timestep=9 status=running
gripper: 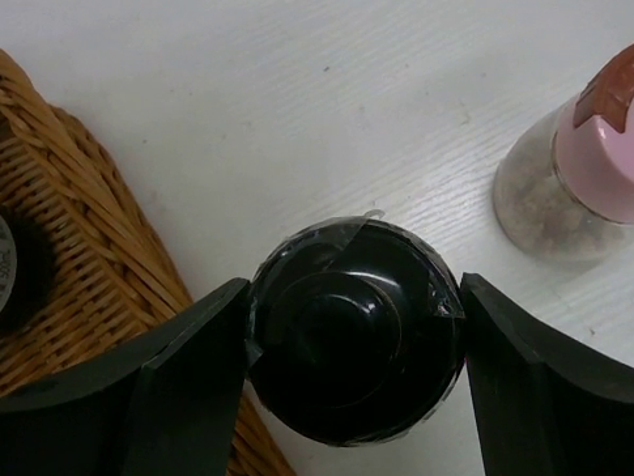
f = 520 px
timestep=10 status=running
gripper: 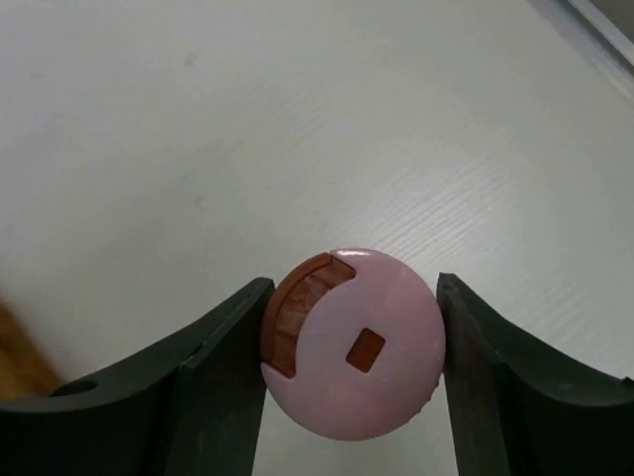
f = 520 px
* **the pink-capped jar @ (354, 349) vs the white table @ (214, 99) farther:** the white table
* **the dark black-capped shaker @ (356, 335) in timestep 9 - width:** 5.1 cm
